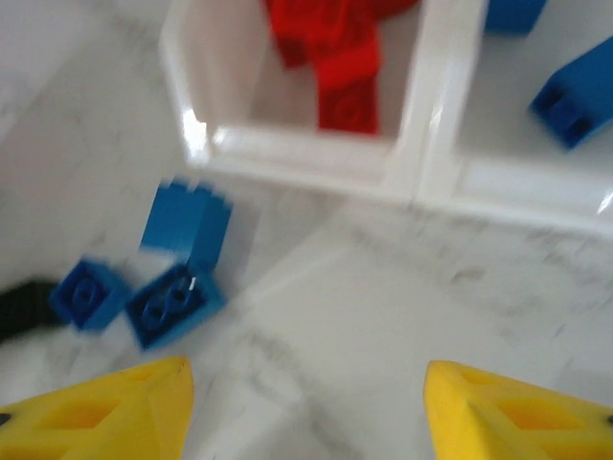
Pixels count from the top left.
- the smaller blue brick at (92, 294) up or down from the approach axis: down
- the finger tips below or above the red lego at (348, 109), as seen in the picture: below
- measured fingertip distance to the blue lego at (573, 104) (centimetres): 18
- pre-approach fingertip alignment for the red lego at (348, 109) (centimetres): 2 to the right, 5 up
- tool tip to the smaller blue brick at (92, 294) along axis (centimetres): 11
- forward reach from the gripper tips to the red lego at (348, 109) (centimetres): 14
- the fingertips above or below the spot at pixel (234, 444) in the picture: above
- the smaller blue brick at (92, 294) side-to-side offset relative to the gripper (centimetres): 12 to the left
